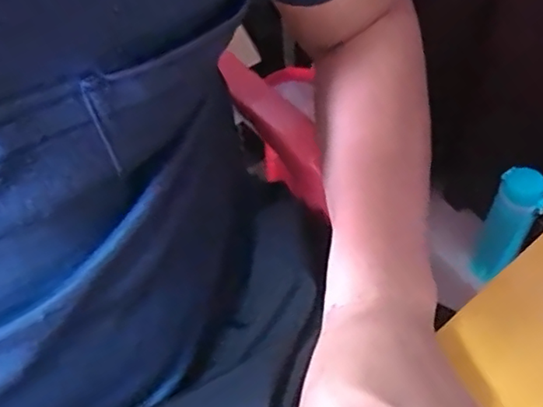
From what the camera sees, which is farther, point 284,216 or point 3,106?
point 284,216

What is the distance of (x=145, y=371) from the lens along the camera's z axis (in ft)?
1.195

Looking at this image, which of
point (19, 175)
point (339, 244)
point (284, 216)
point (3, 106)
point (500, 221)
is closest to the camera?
point (3, 106)

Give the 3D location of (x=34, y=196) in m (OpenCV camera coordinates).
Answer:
(-0.099, -0.003, 0.266)

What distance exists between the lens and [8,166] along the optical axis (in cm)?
24.8

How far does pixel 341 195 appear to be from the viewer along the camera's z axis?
1.142 feet

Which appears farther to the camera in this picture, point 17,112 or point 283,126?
point 283,126

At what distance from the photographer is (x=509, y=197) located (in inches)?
30.70

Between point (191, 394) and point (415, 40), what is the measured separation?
0.891 feet

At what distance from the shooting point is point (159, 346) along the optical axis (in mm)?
365

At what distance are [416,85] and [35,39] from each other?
228 millimetres

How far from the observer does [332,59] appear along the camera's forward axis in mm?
378

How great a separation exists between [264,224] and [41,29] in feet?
0.713

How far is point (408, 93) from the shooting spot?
359mm

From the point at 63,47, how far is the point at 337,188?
0.577 ft

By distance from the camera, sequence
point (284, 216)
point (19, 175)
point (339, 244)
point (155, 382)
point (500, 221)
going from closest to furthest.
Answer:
point (19, 175), point (339, 244), point (155, 382), point (284, 216), point (500, 221)

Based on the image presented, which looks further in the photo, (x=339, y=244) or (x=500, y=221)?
(x=500, y=221)

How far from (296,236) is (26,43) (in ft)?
0.779

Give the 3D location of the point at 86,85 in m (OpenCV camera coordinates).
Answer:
(-0.071, -0.046, 0.242)

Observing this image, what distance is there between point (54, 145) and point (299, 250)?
0.202 metres

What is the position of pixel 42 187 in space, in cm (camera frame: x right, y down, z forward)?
(-9.6, -0.7, 26.5)

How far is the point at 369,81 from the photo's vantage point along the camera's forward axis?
1.175 feet

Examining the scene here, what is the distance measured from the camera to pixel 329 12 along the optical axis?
0.347 meters
